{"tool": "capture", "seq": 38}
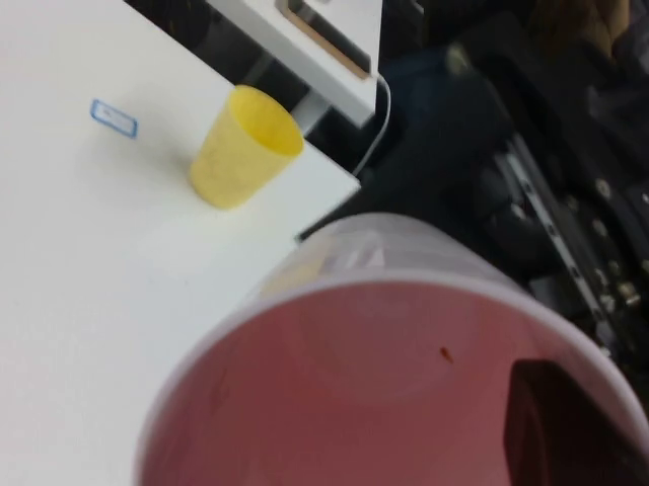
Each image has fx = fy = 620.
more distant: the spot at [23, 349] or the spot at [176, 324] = spot at [176, 324]
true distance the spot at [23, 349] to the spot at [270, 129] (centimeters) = 29.4
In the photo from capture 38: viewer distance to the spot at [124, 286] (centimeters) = 42.5
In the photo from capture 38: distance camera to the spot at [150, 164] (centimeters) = 53.8
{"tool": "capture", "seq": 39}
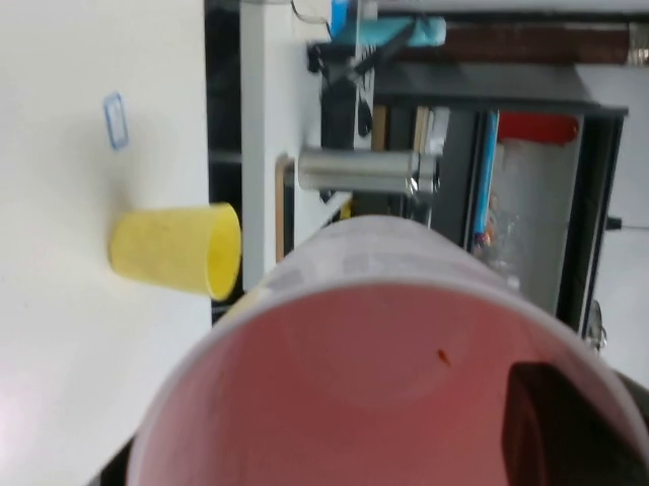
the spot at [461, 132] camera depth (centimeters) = 218.0
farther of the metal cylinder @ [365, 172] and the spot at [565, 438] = metal cylinder @ [365, 172]
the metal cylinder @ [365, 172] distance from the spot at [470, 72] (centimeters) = 157.5
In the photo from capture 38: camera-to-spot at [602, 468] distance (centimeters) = 7.7
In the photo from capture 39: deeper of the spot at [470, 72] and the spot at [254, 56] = spot at [470, 72]
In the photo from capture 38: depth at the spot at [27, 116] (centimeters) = 47.2
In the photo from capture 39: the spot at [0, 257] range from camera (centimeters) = 40.2
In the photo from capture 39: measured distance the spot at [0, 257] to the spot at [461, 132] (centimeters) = 195.1
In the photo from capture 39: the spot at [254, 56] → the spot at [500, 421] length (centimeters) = 73.0
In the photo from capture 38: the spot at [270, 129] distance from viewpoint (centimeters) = 55.9
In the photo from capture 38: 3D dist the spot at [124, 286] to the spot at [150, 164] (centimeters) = 15.0
